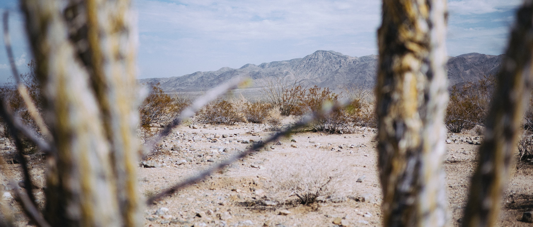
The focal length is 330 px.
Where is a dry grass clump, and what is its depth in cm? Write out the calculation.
Position in the image: (306, 178)
Edge pixels: (265, 187), (348, 171)
Apparent span = sqrt((348 - 265)**2 + (187 - 171)**2) = 85 px
Actual span ~ 62.0 cm
Depth = focal length * actual span / apparent span = 330 * 62.0 / 85 = 240.7 cm
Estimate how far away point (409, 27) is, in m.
0.715
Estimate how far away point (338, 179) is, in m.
2.479
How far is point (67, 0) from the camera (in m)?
0.614
